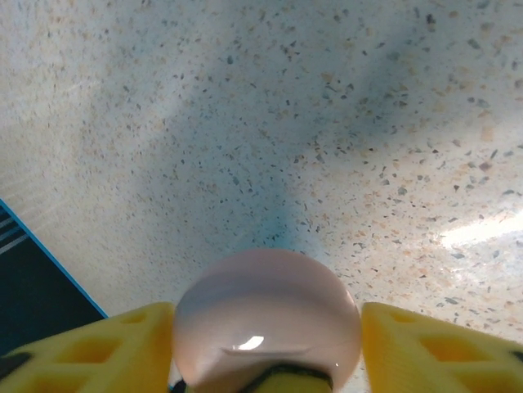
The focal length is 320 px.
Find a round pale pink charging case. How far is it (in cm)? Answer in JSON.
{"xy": [264, 309], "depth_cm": 7.6}
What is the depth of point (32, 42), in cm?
21.1
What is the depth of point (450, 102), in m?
0.101
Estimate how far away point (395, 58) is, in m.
0.103
